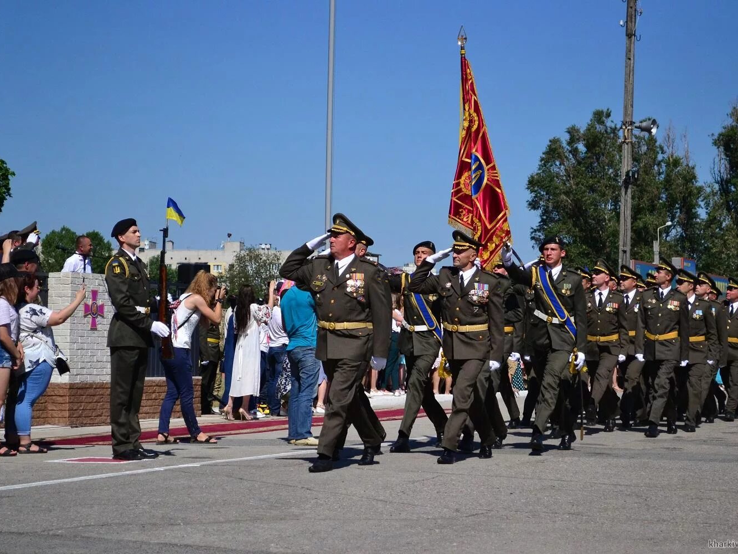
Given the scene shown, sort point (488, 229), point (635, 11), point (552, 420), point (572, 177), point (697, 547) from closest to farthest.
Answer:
point (697, 547), point (552, 420), point (488, 229), point (635, 11), point (572, 177)

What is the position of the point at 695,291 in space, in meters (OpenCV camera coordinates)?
(4.94, 0.22, 16.83)

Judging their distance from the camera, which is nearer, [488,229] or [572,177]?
[488,229]

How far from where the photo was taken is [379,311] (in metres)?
9.73

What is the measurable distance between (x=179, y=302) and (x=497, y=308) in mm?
3626

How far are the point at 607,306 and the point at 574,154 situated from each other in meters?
53.0

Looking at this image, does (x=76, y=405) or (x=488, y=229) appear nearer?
(x=76, y=405)

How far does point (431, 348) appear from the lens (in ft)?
37.6

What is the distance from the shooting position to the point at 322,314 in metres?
9.84

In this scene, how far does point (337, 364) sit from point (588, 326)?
20.7 feet

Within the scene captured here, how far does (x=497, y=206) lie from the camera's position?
20127mm

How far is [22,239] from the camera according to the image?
12493 millimetres

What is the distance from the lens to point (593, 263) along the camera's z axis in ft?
217

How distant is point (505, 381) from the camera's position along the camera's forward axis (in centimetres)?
1476

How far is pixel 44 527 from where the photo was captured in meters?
6.57

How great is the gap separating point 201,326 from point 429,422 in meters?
3.80

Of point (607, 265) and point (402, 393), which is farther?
point (402, 393)

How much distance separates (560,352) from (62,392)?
6.41 meters

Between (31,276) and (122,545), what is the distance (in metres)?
5.38

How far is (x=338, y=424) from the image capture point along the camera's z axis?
9564mm

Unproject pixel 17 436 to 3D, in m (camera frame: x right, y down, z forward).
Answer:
(-3.37, 1.54, 10.75)

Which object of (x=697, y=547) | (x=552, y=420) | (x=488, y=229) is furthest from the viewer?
(x=488, y=229)

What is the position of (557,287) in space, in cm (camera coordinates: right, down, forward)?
(198, 11, 1175)
